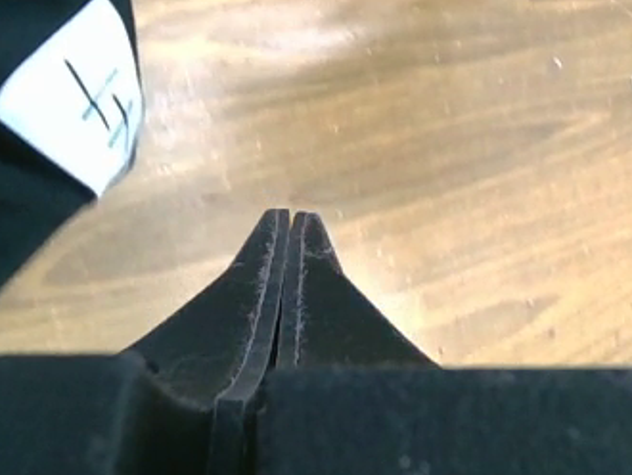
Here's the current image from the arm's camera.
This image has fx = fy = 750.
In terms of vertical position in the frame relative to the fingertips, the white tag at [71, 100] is further up.
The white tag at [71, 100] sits 85mm from the gripper's fingertips.
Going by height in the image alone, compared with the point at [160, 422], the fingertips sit higher.
